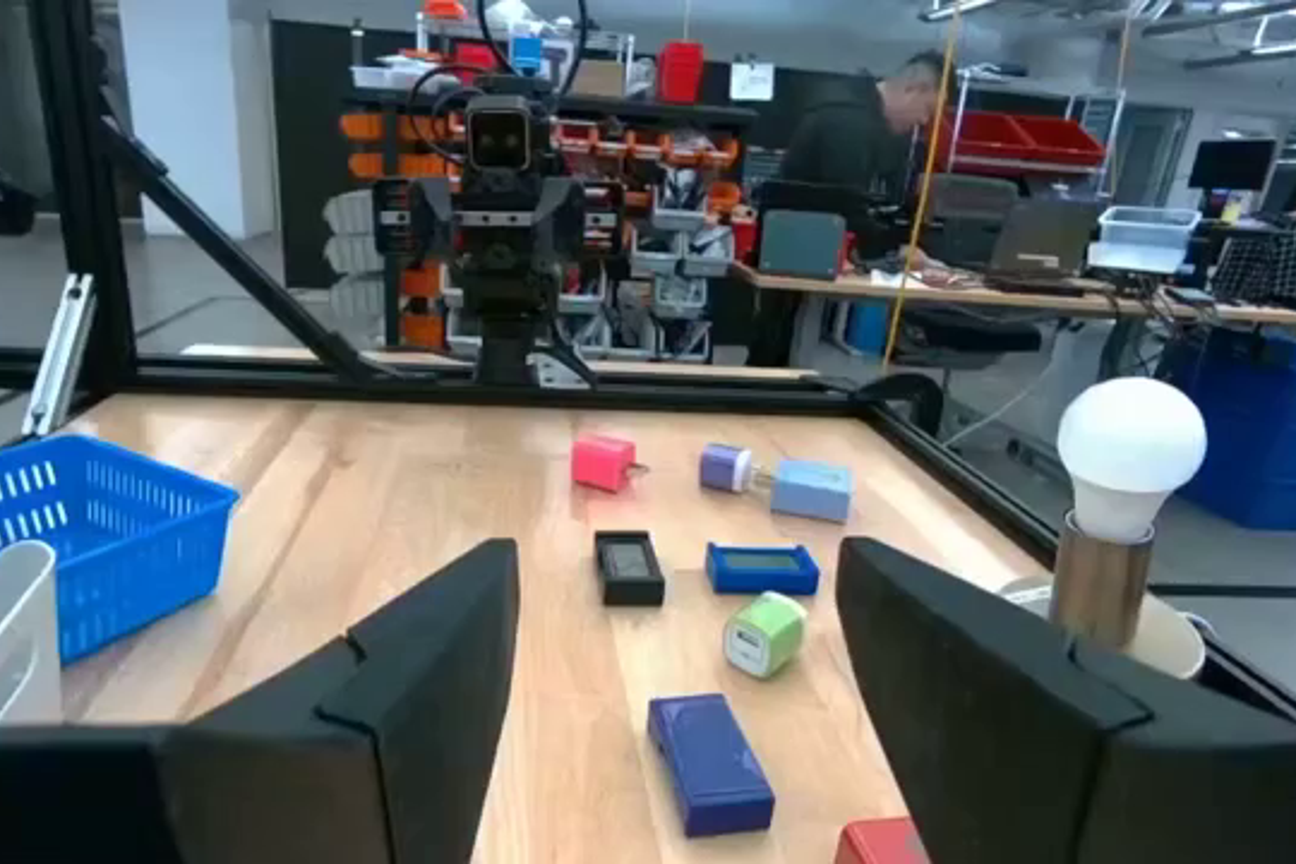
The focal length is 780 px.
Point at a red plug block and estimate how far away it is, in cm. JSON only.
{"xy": [601, 454], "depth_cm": 57.2}
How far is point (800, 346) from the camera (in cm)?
267.1
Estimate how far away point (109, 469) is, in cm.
45.0
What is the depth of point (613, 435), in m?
0.690
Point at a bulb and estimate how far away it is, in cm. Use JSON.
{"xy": [1134, 428], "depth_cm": 34.3}
